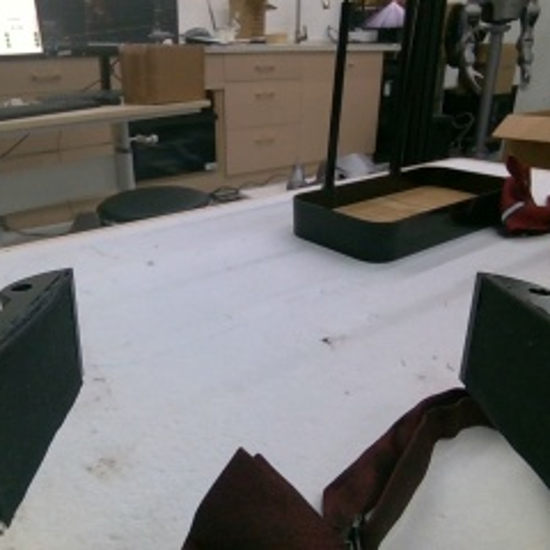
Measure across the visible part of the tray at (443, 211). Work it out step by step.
Real size ≈ 17.2 cm
Edges: (298, 237), (501, 192)
Size in the image = √((501 - 298)² + (237 - 192)²) = 208 px
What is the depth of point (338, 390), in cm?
22.0
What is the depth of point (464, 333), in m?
0.260
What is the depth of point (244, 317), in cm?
28.4
